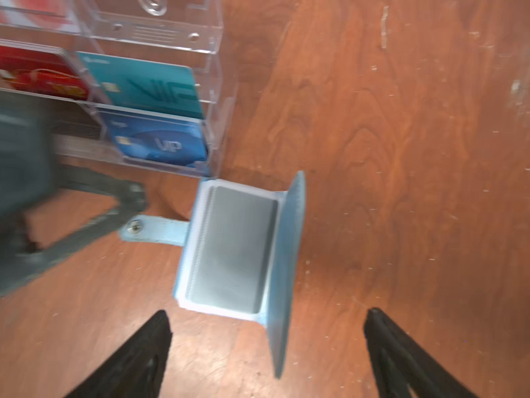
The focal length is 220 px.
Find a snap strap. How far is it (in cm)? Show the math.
Location: (154, 229)
Opposite edges: (152, 242), (155, 216)
Size in pixels = √((155 - 152)² + (242 - 216)²) = 26 px
Physical size ≈ 2.2 cm
Distance = focal length × physical size / size in pixels = 220 × 2.2 / 26 = 18.6 cm
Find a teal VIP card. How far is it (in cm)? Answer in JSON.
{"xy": [148, 86], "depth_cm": 17.5}
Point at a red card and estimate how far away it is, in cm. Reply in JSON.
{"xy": [31, 72], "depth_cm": 18.0}
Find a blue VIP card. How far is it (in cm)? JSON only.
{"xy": [162, 141], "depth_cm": 19.2}
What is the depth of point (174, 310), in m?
0.198
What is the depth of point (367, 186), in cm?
21.3
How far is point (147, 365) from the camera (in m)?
0.075
